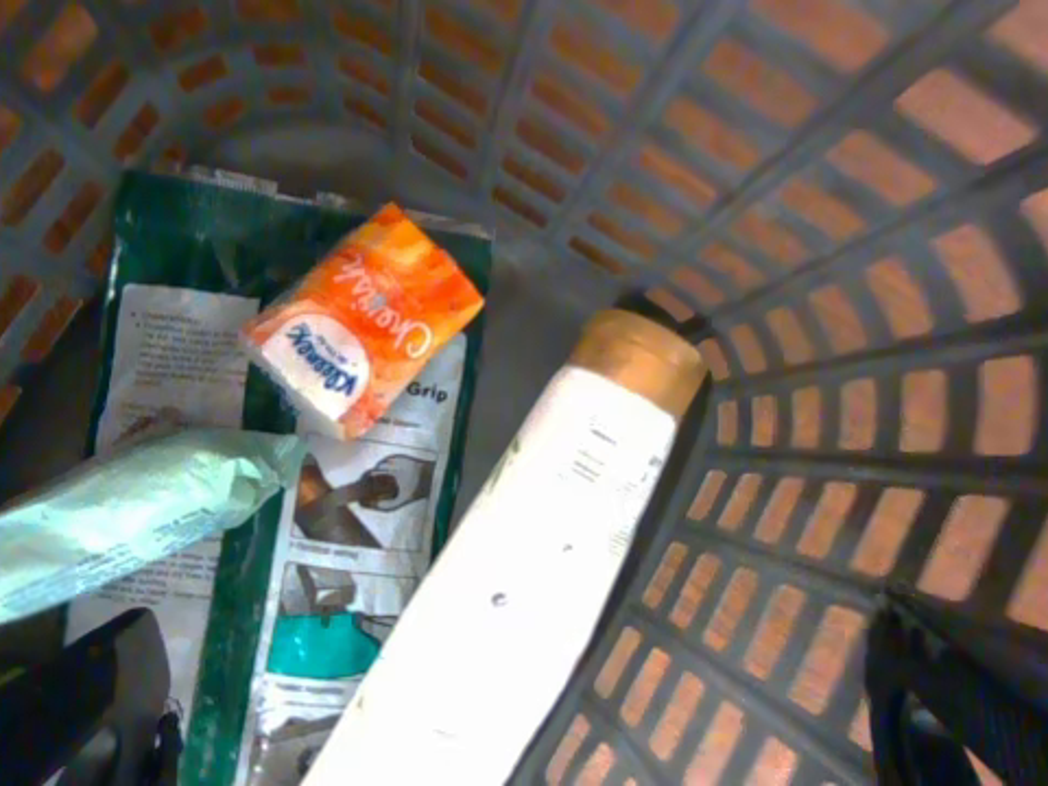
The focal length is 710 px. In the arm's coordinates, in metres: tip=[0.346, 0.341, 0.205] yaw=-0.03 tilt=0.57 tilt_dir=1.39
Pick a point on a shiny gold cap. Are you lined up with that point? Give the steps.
Shiny gold cap: at (629, 350)
Going straight down, the gripper lands at: (451, 536)
Offset right in the picture: about 0.063 m
Offset up in the picture: about 0.067 m
Picture right, in the arm's axes = (cos(yaw), sin(yaw)) = (cos(-0.03), sin(-0.03)) = (1.000, -0.030)
Picture up, in the arm's axes = (-sin(yaw), cos(yaw)) = (0.030, 1.000)
Move = offset right * picture right + offset up * picture up = 0.063 * (1.000, -0.030) + 0.067 * (0.030, 1.000) = (0.065, 0.065) m
Target = tip + move = (0.346, 0.341) + (0.065, 0.065) = (0.411, 0.406) m
Distance to move = sqrt(0.065^2 + 0.065^2) = 0.092 m
Lined up (within 0.02 m)? 0.092 >= 0.02, so no
